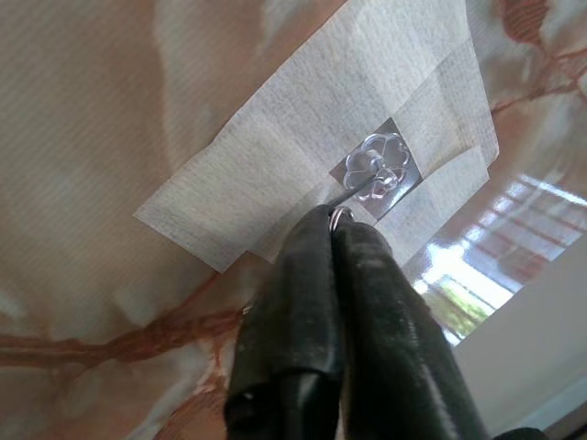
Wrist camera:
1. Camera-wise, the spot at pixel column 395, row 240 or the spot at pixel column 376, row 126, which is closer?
The spot at pixel column 376, row 126.
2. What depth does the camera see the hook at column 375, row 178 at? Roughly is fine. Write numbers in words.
Twelve centimetres.
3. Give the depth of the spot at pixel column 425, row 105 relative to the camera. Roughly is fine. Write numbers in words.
Eleven centimetres.
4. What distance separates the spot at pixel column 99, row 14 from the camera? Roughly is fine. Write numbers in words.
Seven centimetres.
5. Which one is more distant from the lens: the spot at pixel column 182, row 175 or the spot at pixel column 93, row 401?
The spot at pixel column 93, row 401.
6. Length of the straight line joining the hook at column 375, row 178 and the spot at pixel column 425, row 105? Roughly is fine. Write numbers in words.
Three centimetres.
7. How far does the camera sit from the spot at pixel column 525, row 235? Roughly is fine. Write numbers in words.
Twenty centimetres.
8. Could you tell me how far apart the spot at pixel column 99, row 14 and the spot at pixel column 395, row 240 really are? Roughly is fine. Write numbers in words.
Twelve centimetres.
